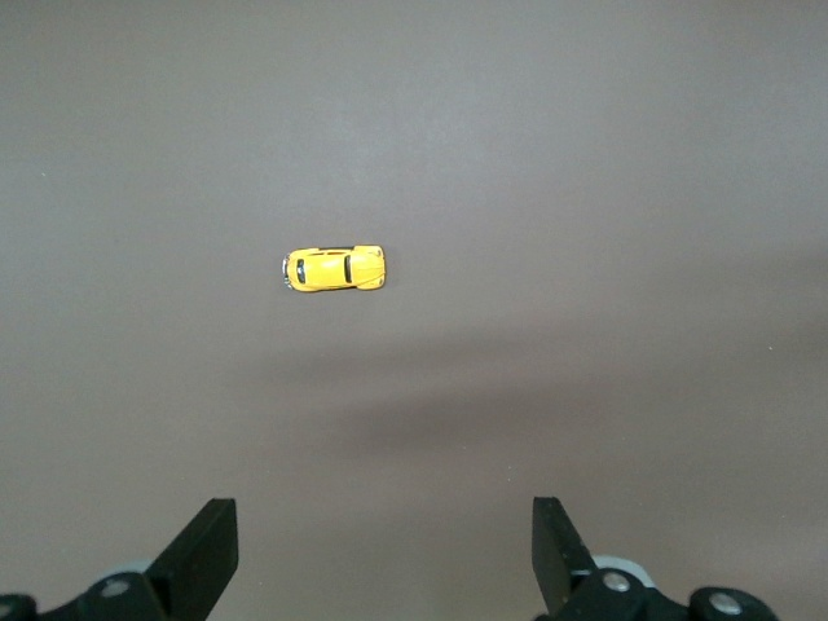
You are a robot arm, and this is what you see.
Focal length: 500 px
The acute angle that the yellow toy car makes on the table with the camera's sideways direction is 1°.
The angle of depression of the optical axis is 81°.
